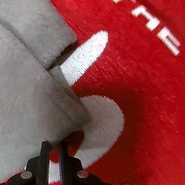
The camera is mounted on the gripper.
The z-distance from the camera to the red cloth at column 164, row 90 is 12.8 centimetres.
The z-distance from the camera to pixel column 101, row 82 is 13.4 centimetres.
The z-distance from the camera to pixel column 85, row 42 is 13.7 centimetres.
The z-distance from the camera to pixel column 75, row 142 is 13.2 centimetres.
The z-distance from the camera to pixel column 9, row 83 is 13.6 centimetres.
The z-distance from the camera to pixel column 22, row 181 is 6.3 centimetres.
